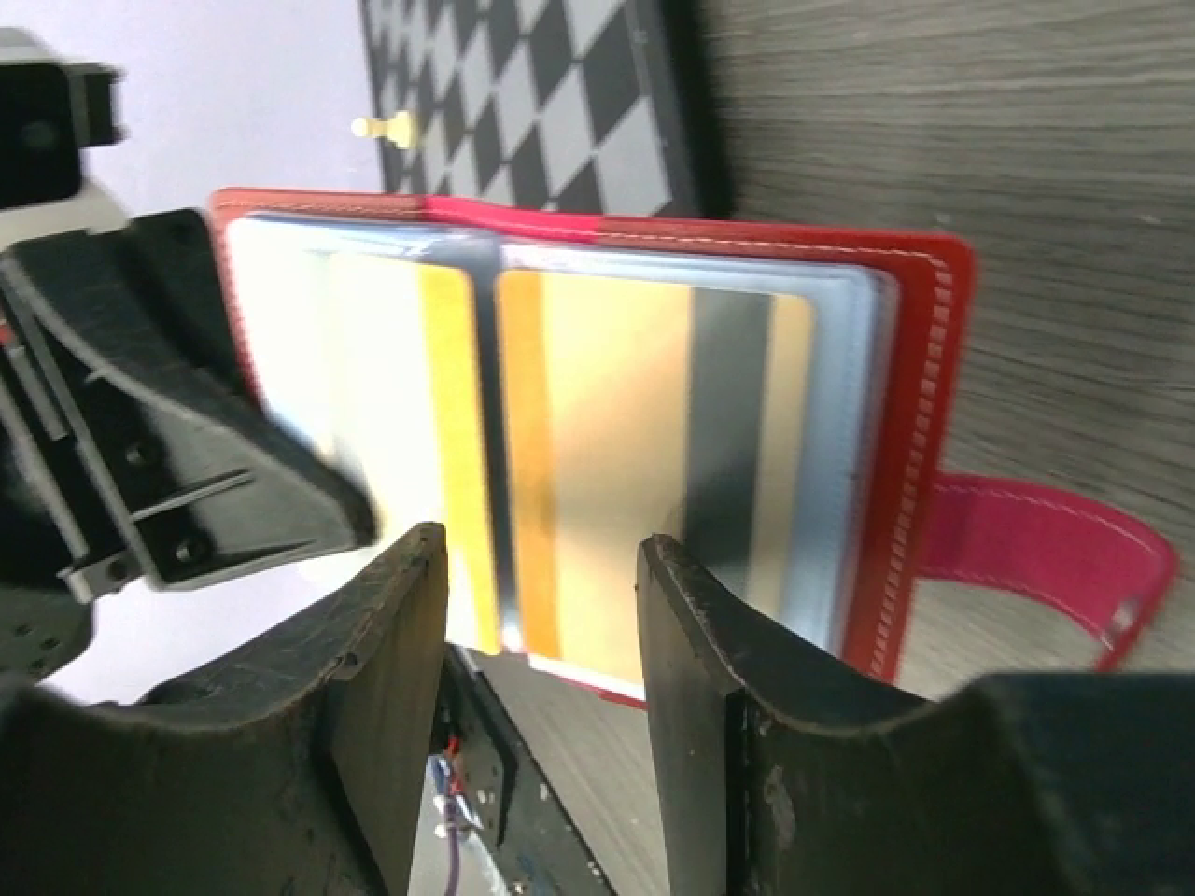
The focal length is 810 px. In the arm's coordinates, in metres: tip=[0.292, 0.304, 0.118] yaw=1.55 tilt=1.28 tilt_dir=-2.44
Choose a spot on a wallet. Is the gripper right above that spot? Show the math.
Wallet: pixel (577, 381)
Going straight down, the gripper lands at: (583, 538)
Offset right in the image ≈ 0.008 m
Offset up in the image ≈ 0.030 m
Image right, in the arm's axes = (cos(yaw), sin(yaw)) = (cos(1.55), sin(1.55)) = (0.021, 1.000)
Image up, in the arm's axes = (-sin(yaw), cos(yaw)) = (-1.000, 0.021)
Move = offset right * image right + offset up * image up = 0.008 * (0.021, 1.000) + 0.030 * (-1.000, 0.021) = (-0.030, 0.009) m
Target = tip + move = (0.292, 0.304) + (-0.030, 0.009) = (0.262, 0.313) m
Length of the move = sqrt((-0.030)^2 + 0.009^2) = 0.031 m
Lined up (within 0.02 m)? 0.031 >= 0.02, so no
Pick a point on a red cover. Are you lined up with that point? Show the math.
Red cover: pixel (1016, 536)
Going straight down, the gripper lands at: (583, 538)
Offset right in the image ≈ 0.048 m
Offset up in the image ≈ 0.005 m
Image right, in the arm's axes = (cos(yaw), sin(yaw)) = (cos(1.55), sin(1.55)) = (0.021, 1.000)
Image up, in the arm's axes = (-sin(yaw), cos(yaw)) = (-1.000, 0.021)
Move = offset right * image right + offset up * image up = 0.048 * (0.021, 1.000) + 0.005 * (-1.000, 0.021) = (-0.004, 0.048) m
Target = tip + move = (0.292, 0.304) + (-0.004, 0.048) = (0.288, 0.352) m
Length of the move = sqrt((-0.004)^2 + 0.048^2) = 0.048 m
Lined up (within 0.02 m)? 0.048 >= 0.02, so no
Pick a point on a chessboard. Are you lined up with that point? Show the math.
Chessboard: pixel (549, 92)
Going straight down, the gripper lands at: (583, 538)
Offset right in the image ≈ -0.155 m
Offset up in the image ≈ 0.142 m
Image right, in the arm's axes = (cos(yaw), sin(yaw)) = (cos(1.55), sin(1.55)) = (0.021, 1.000)
Image up, in the arm's axes = (-sin(yaw), cos(yaw)) = (-1.000, 0.021)
Move = offset right * image right + offset up * image up = -0.155 * (0.021, 1.000) + 0.142 * (-1.000, 0.021) = (-0.145, -0.152) m
Target = tip + move = (0.292, 0.304) + (-0.145, -0.152) = (0.147, 0.152) m
Length of the move = sqrt((-0.145)^2 + (-0.152)^2) = 0.210 m
Lined up (within 0.02 m)? 0.210 >= 0.02, so no
